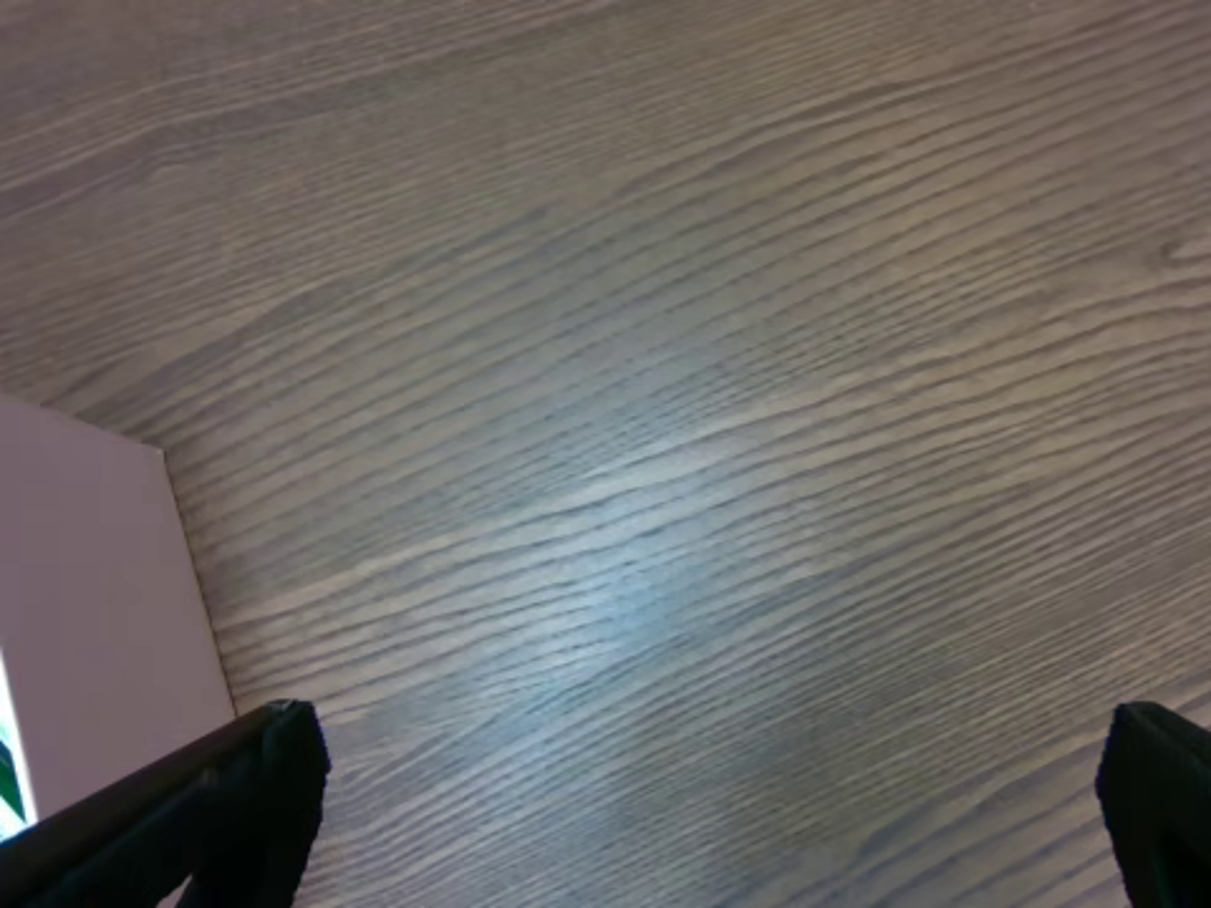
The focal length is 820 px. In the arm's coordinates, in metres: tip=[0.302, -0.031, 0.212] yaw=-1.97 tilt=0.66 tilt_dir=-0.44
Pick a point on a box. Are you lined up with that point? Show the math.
Box: pixel (36, 493)
Going straight down, the gripper lands at: (683, 676)
Error right in the picture ≈ -0.199 m
Error up in the picture ≈ 0.056 m
Picture right, in the arm's axes = (cos(yaw), sin(yaw)) = (cos(-1.97), sin(-1.97)) = (-0.389, -0.921)
Picture up, in the arm's axes = (-sin(yaw), cos(yaw)) = (0.921, -0.389)
Move = error right × picture right + error up × picture up = -0.199 × (-0.389, -0.921) + 0.056 × (0.921, -0.389) = (0.129, 0.161) m
Goal = tip + move = (0.302, -0.031) + (0.129, 0.161) = (0.431, 0.130) m
Length of the move = √(0.129² + 0.161²) = 0.206 m
Lined up (within 0.02 m)? 0.206 ≥ 0.02, so no
